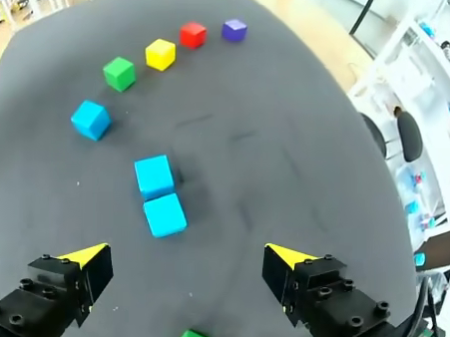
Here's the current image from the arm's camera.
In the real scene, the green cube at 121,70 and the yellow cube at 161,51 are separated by 2.4 in, point to point.
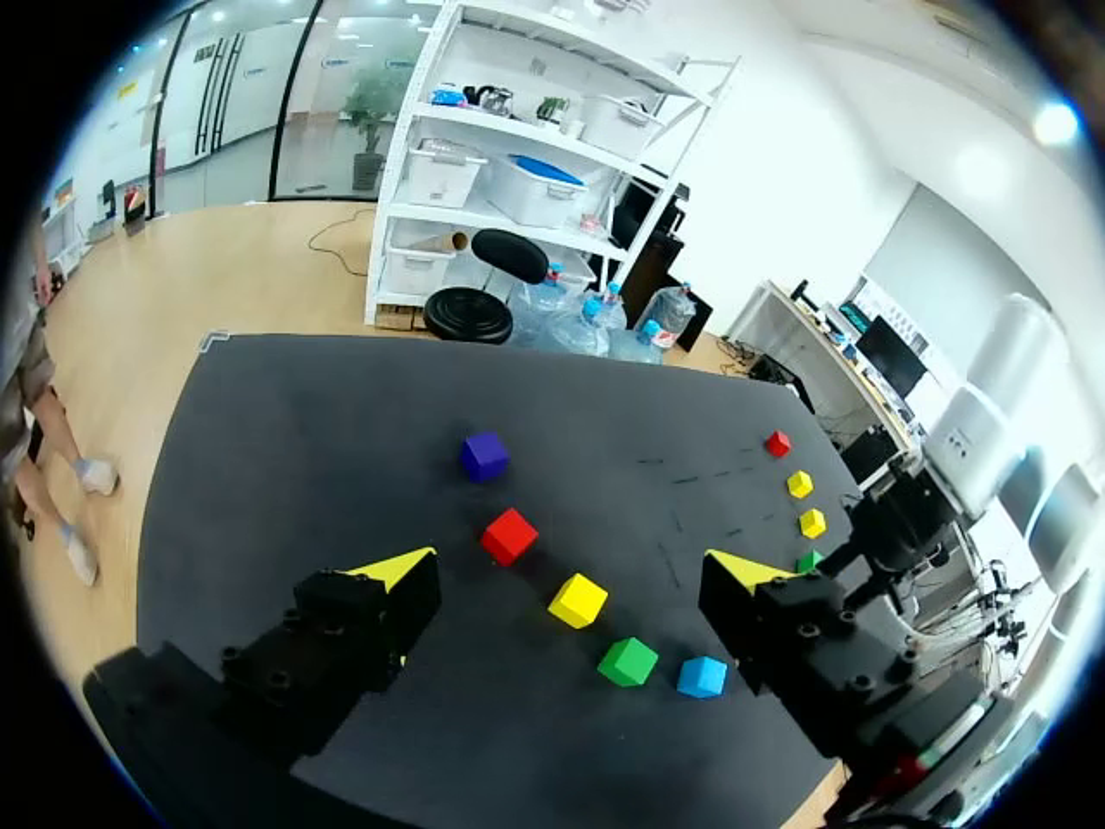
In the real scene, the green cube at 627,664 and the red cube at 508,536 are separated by 5.3 in, point to point.
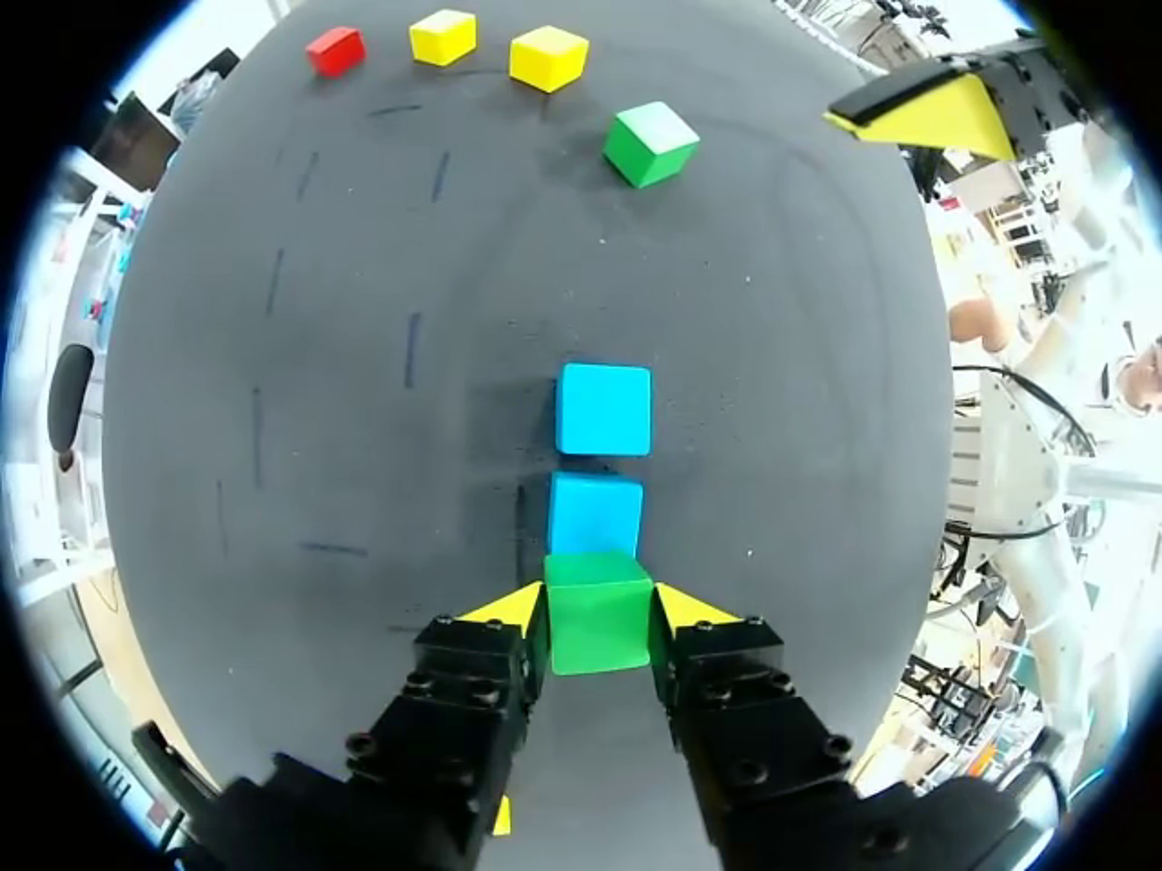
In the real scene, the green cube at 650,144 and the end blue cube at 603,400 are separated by 4.6 in, point to point.
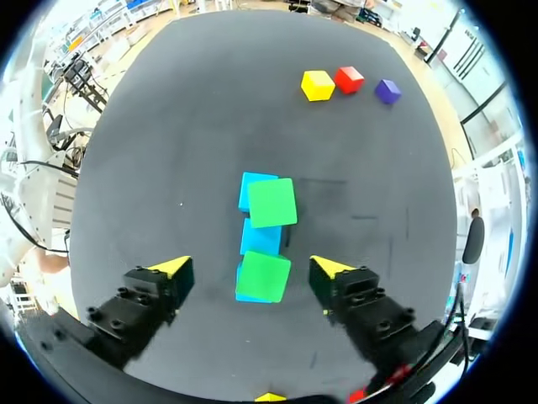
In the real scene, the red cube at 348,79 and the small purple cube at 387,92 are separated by 3.0 in, point to point.
